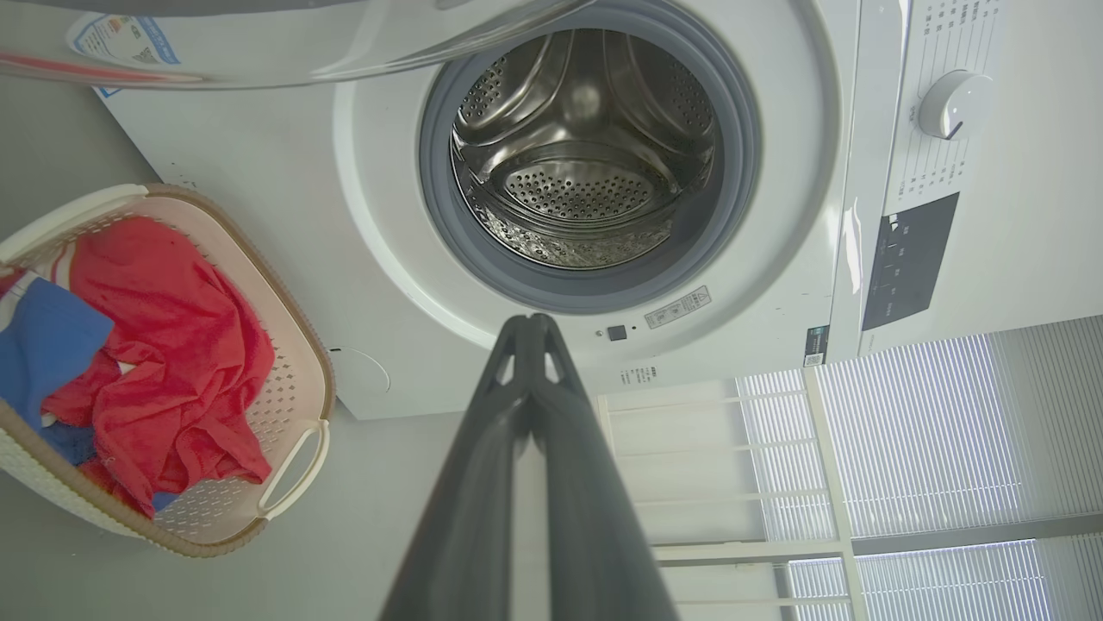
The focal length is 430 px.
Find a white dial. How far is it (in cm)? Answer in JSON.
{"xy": [952, 103], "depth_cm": 34.8}
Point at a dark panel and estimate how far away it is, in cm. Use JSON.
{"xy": [905, 260], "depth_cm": 45.5}
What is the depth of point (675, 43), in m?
0.363
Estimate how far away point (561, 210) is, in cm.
82.4
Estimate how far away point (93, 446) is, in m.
0.331
